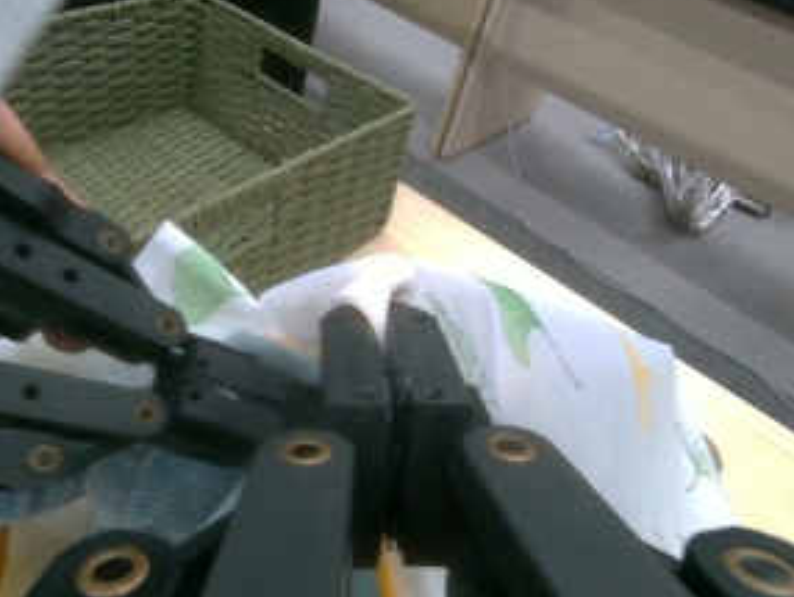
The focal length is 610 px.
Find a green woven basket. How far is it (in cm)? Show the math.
Position in the image: (181, 143)
Opposite edges: (162, 220), (265, 26)
Size in the image = sqrt((265 - 162)^2 + (220 - 26)^2) = 220 px
Real size: about 19.2 cm
Distance = focal length * real size / size in the image = 610 * 19.2 / 220 = 53.2 cm
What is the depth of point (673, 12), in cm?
133.1
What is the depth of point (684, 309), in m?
1.604
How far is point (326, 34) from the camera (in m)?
2.438
